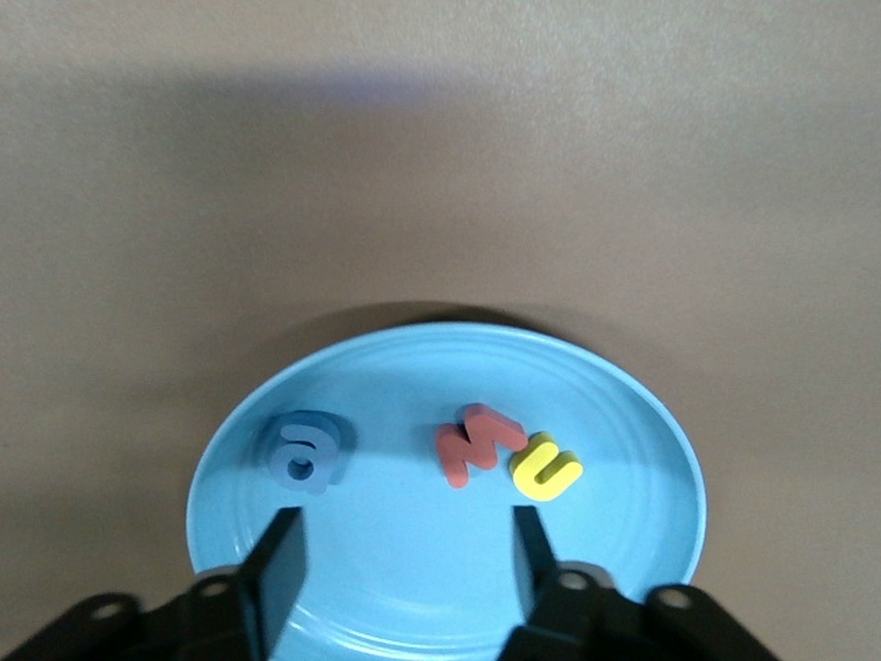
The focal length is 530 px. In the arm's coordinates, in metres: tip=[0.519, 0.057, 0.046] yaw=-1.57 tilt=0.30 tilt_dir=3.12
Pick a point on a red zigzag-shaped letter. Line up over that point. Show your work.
Red zigzag-shaped letter: pixel (475, 444)
Spot straight below the gripper: (414, 440)
Gap right in the picture ~ 0.023 m
Gap up in the picture ~ 0.003 m
Picture right, in the arm's axes = (cos(yaw), sin(yaw)) = (cos(-1.57), sin(-1.57)) = (0.001, -1.000)
Picture up, in the arm's axes = (-sin(yaw), cos(yaw)) = (1.000, 0.001)
Move = gap right * picture right + gap up * picture up = 0.023 * (0.001, -1.000) + 0.003 * (1.000, 0.001) = (0.003, -0.023) m
Target = tip + move = (0.519, 0.057) + (0.003, -0.023) = (0.522, 0.034) m
Length of the move = sqrt(0.003**2 + (-0.023)**2) = 0.023 m
Lined up already (within 0.02 m)? 0.023 >= 0.02, so no
